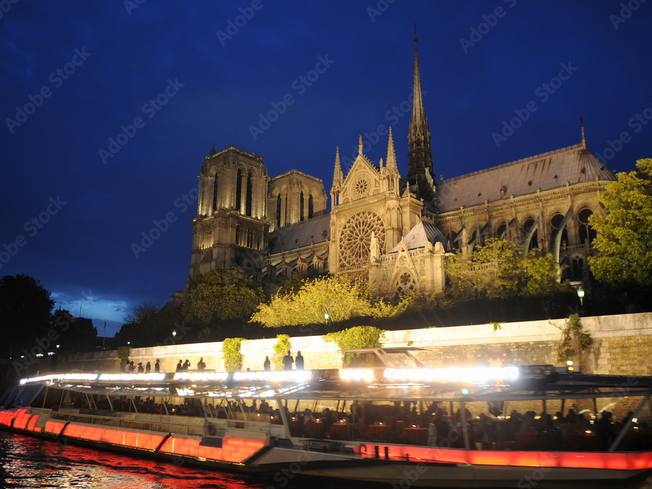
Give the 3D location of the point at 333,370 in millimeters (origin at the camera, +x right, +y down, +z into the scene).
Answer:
(232, 3962, 17233)

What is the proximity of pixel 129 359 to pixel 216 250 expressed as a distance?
2657 centimetres

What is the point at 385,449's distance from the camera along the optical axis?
1151 centimetres

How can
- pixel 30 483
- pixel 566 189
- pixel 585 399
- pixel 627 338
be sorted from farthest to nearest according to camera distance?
pixel 566 189
pixel 627 338
pixel 30 483
pixel 585 399

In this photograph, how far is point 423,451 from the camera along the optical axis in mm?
11044

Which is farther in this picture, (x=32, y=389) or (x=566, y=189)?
(x=566, y=189)

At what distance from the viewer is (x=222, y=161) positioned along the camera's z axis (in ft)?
234

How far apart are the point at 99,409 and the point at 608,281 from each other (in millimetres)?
19829

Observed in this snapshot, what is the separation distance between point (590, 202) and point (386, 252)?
15.4 meters

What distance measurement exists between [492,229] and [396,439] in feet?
118

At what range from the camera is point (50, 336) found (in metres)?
54.6

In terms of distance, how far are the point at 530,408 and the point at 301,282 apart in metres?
31.1

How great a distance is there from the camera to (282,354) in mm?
27315

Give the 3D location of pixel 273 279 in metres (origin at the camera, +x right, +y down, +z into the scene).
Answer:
(-5.21, 3.44, 54.11)

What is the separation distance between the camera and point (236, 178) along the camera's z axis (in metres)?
71.0

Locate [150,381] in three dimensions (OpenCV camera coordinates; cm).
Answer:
(-572, 445, 1788)

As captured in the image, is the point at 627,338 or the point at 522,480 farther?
the point at 627,338

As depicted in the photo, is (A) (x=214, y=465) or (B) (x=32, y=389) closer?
(A) (x=214, y=465)

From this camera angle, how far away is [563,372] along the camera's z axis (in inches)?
430

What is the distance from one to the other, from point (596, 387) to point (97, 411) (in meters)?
16.1

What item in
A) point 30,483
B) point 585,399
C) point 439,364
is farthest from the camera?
point 439,364

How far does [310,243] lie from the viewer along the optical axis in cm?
6275

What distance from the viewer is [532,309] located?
87.1ft
